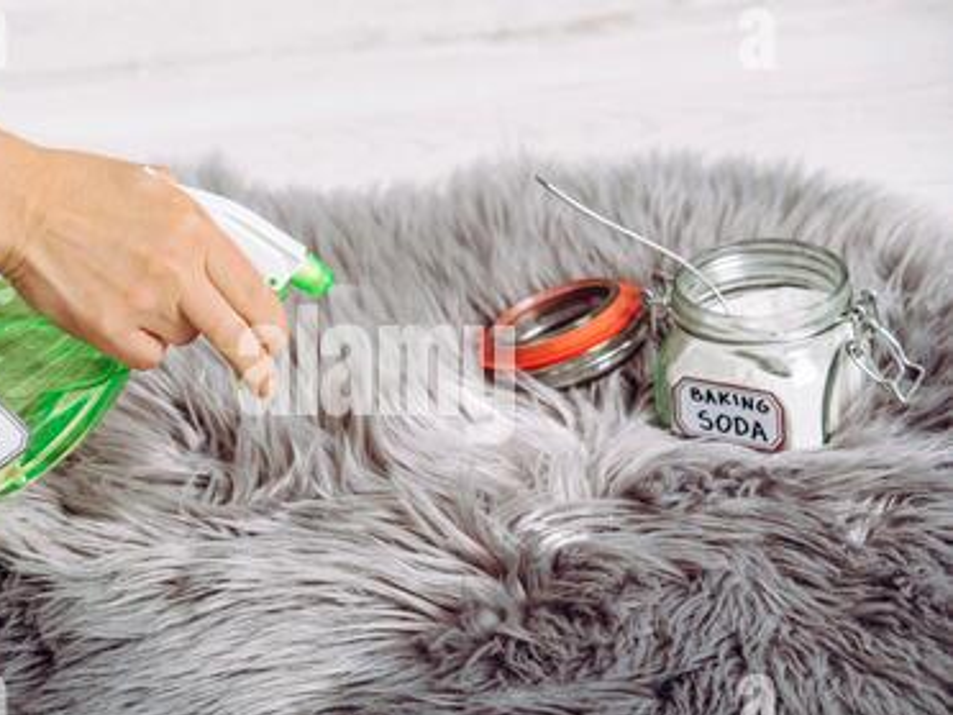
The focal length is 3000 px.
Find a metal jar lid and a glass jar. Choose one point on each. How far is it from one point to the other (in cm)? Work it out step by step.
Metal jar lid: at (570, 331), depth ≈ 152.7 cm
Glass jar: at (769, 347), depth ≈ 146.4 cm
Offset across the image ≈ 9.4 cm
Depth offset = 152.7 - 146.4 = 6.3 cm
Total distance = √(offset across the image² + depth offset²) = √(9.4² + 6.3²) = 11.3 cm
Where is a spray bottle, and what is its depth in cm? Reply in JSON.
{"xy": [32, 375], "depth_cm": 147.9}
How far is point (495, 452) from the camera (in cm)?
148.6
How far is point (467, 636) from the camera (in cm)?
138.3
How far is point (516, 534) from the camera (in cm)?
143.6
